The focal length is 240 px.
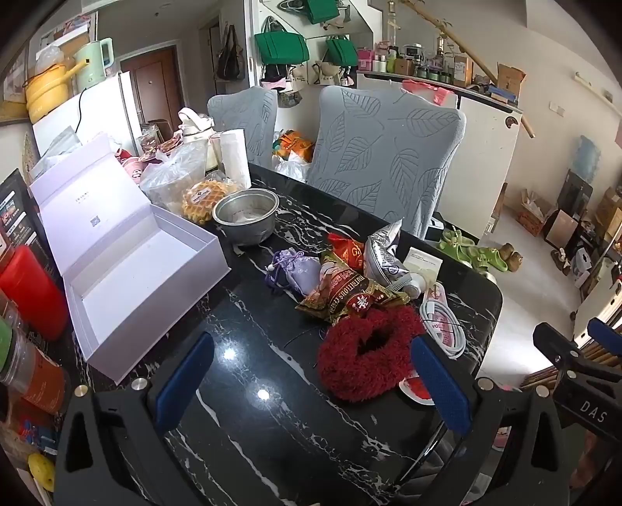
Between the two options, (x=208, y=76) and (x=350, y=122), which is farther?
(x=208, y=76)

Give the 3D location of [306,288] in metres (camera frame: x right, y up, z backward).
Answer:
(-0.003, -0.026, -0.249)

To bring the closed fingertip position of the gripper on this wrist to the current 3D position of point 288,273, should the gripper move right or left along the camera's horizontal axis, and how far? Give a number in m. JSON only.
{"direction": "left", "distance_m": 0.024}

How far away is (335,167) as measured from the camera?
2.172 ft

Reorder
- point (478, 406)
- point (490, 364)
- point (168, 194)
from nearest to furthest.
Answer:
point (478, 406) → point (168, 194) → point (490, 364)

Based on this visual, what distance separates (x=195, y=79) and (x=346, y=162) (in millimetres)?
3241

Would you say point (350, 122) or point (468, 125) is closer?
point (350, 122)

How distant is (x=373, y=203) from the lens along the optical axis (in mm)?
611

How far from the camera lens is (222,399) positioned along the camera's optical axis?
19.2cm

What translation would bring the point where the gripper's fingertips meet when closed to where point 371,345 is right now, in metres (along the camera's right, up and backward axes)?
(0.054, -0.037, -0.065)

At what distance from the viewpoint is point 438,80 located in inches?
39.53

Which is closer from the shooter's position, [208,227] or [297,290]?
[297,290]

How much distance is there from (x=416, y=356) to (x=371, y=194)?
1.885ft

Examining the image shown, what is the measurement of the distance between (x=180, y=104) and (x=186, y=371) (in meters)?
4.161

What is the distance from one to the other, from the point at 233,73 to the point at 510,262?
8.968 ft

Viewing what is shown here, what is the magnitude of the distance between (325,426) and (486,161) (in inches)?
62.27

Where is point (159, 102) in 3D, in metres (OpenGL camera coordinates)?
(-2.290, 2.452, -2.489)

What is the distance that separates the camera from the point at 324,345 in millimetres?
190

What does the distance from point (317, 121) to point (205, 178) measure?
2.162 meters

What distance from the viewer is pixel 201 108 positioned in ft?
8.528

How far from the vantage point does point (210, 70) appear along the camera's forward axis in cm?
207.7

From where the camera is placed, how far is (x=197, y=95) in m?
2.462

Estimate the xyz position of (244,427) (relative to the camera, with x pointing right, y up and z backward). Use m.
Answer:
(-0.059, -0.148, -0.173)

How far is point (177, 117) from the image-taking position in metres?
2.843

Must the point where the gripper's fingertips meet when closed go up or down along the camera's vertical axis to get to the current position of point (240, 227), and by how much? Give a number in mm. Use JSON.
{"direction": "up", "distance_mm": 82}

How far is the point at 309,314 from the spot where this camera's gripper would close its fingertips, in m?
0.133

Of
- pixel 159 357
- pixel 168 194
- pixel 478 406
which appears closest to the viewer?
pixel 478 406
